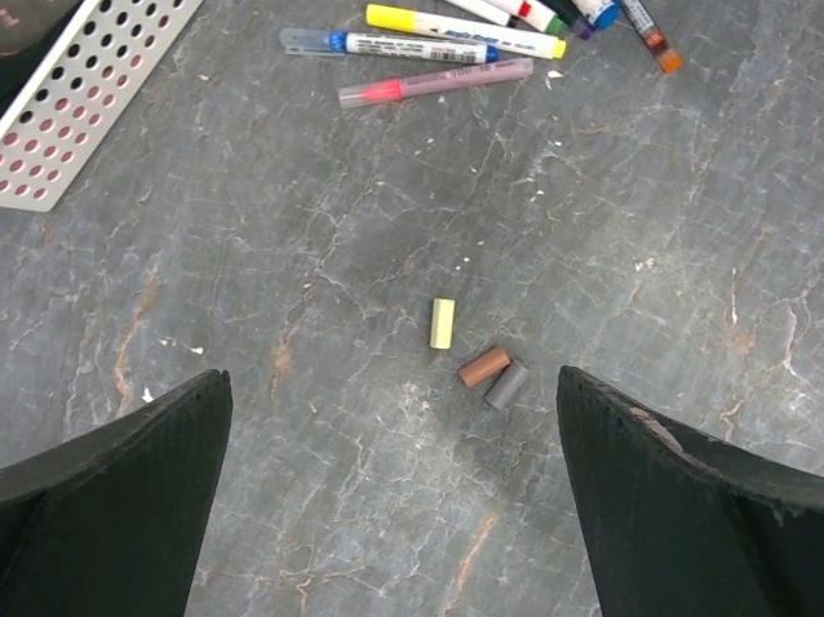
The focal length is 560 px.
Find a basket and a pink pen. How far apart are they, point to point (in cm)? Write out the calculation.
Basket: pixel (122, 30), depth ~ 31.4 cm
Pink pen: pixel (388, 91), depth ~ 33.9 cm
Difference across the image ~ 15.3 cm
Depth difference = 33.9 - 31.4 = 2.5 cm
Distance = sqrt(difference across the image**2 + depth difference**2) = sqrt(15.3**2 + 2.5**2) = 15.5 cm
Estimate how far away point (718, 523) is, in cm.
7.3
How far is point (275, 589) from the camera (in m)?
0.367
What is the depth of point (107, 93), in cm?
33.9
